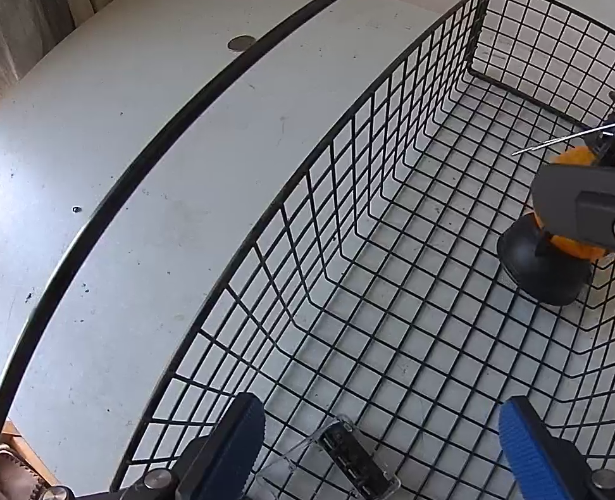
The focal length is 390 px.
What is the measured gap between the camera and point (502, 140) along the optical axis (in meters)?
0.247

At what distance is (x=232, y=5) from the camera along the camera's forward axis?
35.8 cm

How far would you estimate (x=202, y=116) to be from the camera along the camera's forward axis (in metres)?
0.282

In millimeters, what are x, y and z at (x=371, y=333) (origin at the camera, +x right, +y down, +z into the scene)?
(33, 44, 198)

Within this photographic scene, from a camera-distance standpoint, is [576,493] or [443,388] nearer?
[576,493]

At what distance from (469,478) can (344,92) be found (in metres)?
0.269

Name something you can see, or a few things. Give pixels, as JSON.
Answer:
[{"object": "clear case", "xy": [329, 481]}, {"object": "basket", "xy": [352, 102]}]

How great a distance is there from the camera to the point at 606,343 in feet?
0.521

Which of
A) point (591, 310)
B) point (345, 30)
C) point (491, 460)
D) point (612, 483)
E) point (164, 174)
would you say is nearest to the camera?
point (612, 483)

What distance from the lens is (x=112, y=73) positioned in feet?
1.080

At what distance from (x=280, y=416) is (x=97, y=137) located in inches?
10.57

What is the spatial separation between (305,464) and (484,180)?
0.202 metres

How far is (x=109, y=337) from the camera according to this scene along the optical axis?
0.214 m

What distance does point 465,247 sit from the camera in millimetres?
213

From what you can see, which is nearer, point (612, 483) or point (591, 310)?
point (612, 483)

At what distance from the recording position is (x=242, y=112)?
0.914 ft

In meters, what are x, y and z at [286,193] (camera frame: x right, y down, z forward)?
(-0.007, -0.019, 0.127)

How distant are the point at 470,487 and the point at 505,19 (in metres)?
0.473
